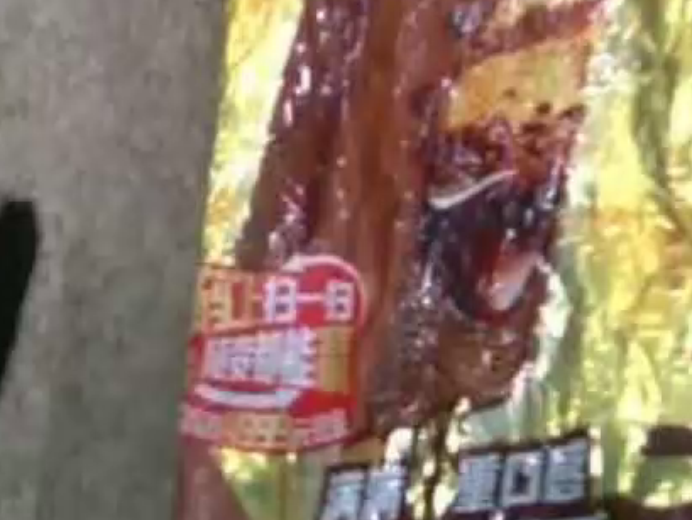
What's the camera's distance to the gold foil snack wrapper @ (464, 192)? Approximately 0.11 metres.
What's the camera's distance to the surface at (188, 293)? Approximately 0.13 metres.
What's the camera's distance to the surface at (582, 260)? Approximately 0.11 metres.
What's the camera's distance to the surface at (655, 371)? Approximately 0.11 metres.
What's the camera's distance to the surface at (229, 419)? Approximately 0.11 metres.
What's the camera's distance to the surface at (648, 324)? Approximately 0.11 metres.
